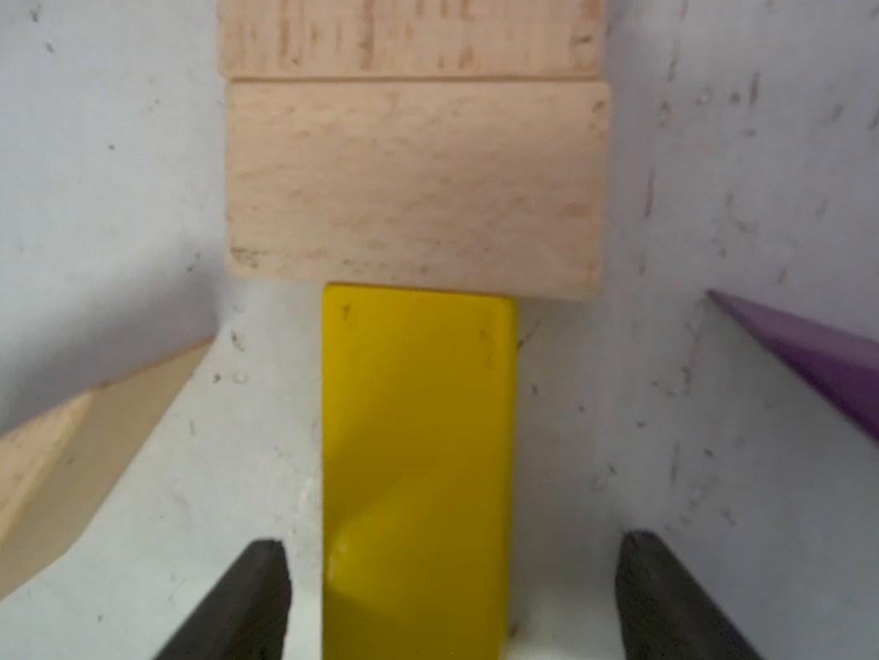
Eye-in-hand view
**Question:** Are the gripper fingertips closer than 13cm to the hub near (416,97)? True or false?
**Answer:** True

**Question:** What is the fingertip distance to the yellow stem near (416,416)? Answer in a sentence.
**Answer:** The gap between the jaw tips and the yellow stem near (416,416) is about 2.5cm.

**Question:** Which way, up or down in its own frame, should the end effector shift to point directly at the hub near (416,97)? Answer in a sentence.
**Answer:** In the tool frame, pointing straight at the hub near (416,97) requires the gripper to move up.

